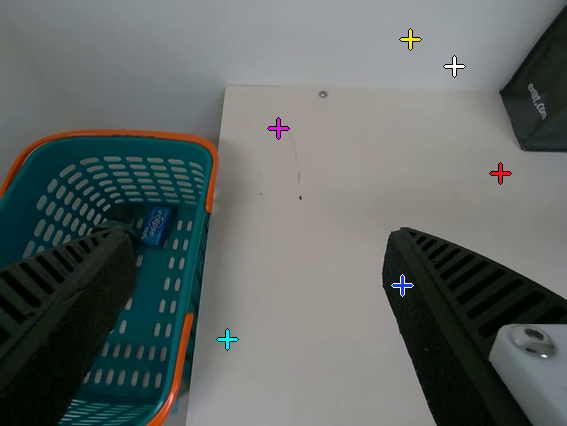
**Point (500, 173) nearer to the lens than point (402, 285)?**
no

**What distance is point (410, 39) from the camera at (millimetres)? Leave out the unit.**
519

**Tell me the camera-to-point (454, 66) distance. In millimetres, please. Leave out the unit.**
560

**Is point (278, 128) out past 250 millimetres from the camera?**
yes

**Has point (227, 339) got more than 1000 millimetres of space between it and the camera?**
no

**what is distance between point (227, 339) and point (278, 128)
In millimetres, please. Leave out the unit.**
329

